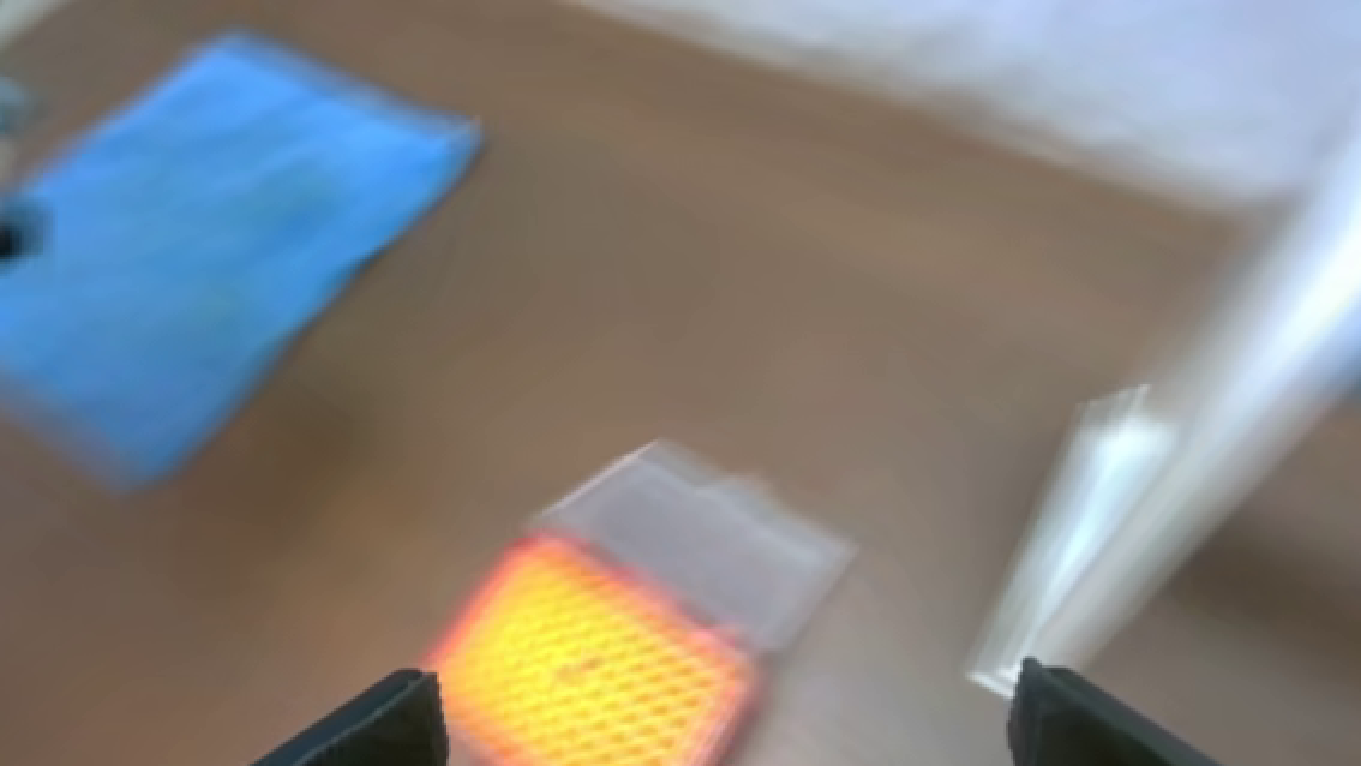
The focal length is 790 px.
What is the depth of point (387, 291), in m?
0.516
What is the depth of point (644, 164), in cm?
52.6
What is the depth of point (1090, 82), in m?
0.487
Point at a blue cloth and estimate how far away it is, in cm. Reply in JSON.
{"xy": [262, 171], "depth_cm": 57.9}
